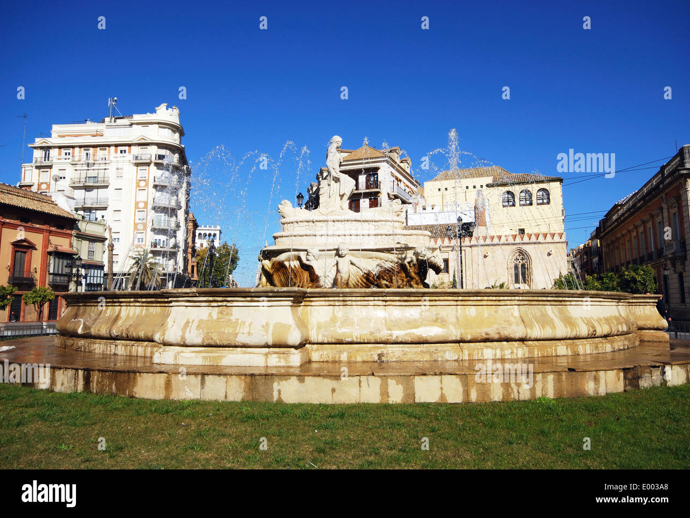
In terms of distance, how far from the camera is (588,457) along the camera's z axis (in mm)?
4011

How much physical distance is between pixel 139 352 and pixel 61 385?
5.27 ft

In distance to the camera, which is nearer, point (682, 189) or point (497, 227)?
point (682, 189)

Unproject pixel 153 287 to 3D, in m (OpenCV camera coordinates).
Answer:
(-13.69, 2.03, 32.32)

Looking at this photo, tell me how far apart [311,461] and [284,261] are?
7740 mm

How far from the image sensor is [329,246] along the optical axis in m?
12.0

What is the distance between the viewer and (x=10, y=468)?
12.6ft

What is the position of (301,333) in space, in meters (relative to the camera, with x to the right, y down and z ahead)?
(-0.66, 1.11, 6.75)

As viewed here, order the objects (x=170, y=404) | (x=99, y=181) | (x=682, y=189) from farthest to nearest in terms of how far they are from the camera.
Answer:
1. (x=99, y=181)
2. (x=682, y=189)
3. (x=170, y=404)

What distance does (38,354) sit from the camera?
8610 millimetres

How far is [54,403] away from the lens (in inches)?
228

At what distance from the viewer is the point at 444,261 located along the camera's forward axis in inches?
2103

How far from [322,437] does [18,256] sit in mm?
44776

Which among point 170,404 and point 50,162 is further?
point 50,162

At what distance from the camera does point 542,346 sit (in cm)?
771

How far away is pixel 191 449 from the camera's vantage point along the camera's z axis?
4.22 meters

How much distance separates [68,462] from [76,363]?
3.46 metres

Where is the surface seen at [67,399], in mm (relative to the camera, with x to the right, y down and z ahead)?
(-3680, 1853, 5973)

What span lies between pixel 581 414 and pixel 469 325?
259 centimetres

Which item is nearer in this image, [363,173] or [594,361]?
[594,361]

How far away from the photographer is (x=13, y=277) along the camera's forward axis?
3804cm

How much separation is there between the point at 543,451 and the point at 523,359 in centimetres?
339

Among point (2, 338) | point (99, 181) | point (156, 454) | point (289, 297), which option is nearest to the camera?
point (156, 454)
